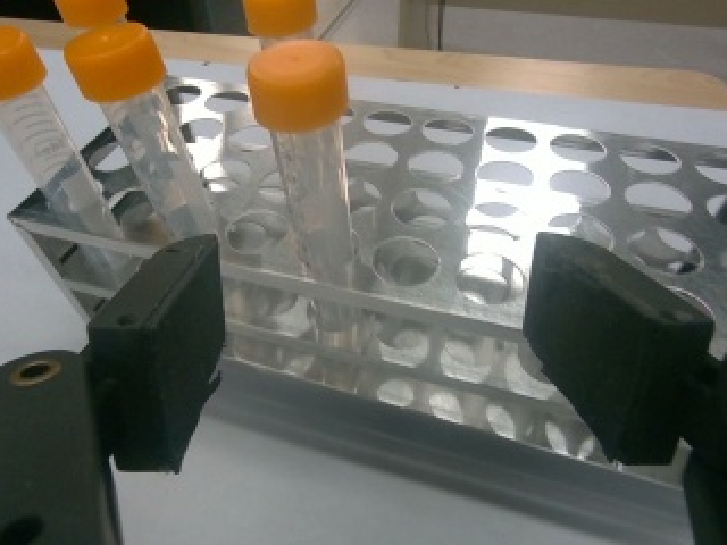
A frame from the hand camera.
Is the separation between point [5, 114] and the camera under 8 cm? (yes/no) no
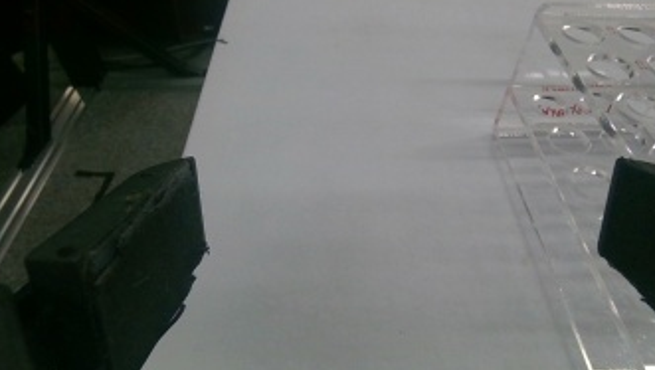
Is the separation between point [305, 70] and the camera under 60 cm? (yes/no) yes
